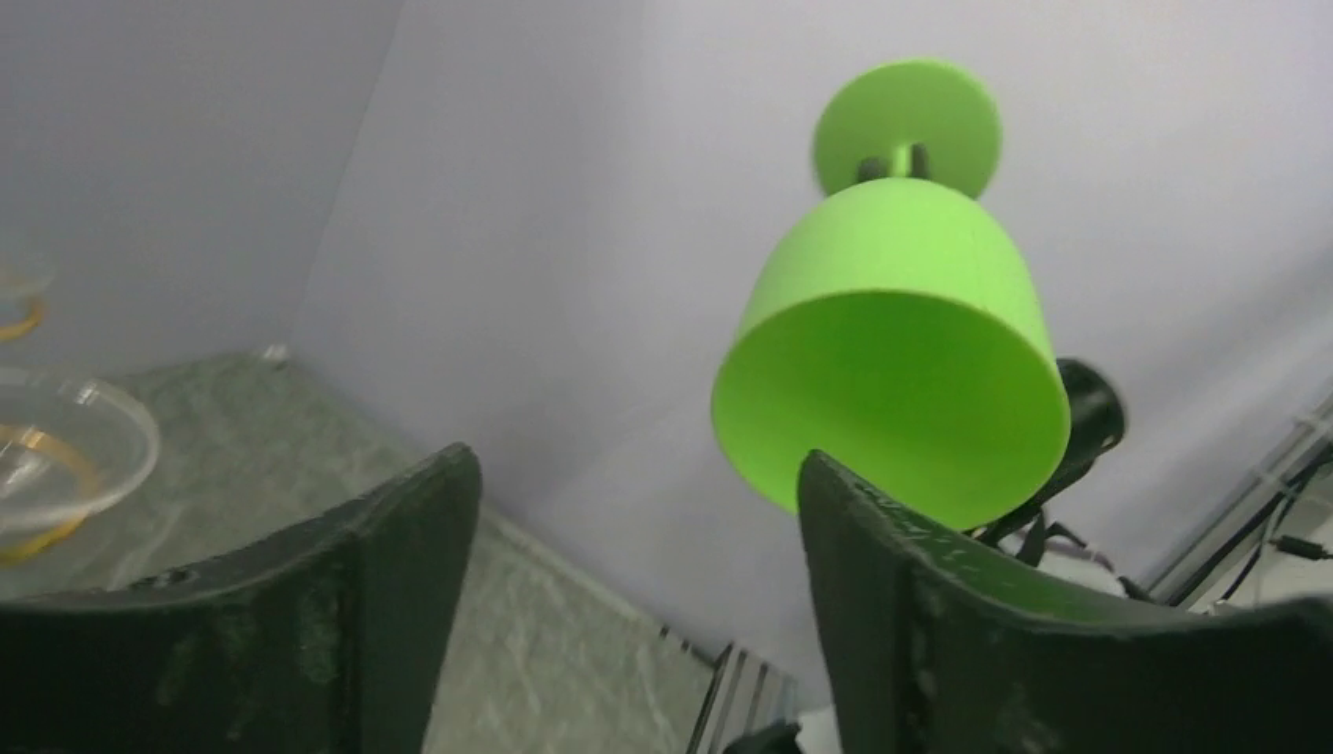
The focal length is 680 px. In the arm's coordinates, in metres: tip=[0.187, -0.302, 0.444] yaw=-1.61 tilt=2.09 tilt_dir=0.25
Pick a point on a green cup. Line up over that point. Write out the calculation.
Green cup: pixel (840, 396)
Spot straight below the gripper: below the picture
Gap right in the picture ≈ 0.048 m
Gap up in the picture ≈ 0.042 m
Picture right, in the arm's axes = (cos(yaw), sin(yaw)) = (cos(-1.61), sin(-1.61)) = (-0.039, -0.999)
Picture up, in the arm's axes = (-sin(yaw), cos(yaw)) = (0.999, -0.039)
Move = gap right × picture right + gap up × picture up = 0.048 × (-0.039, -0.999) + 0.042 × (0.999, -0.039) = (0.040, -0.050) m
Target = tip + move = (0.187, -0.302) + (0.040, -0.050) = (0.227, -0.352) m
Length of the move = √(0.040² + (-0.050)²) = 0.064 m
Lined up already (within 0.02 m)? 0.064 ≥ 0.02, so no
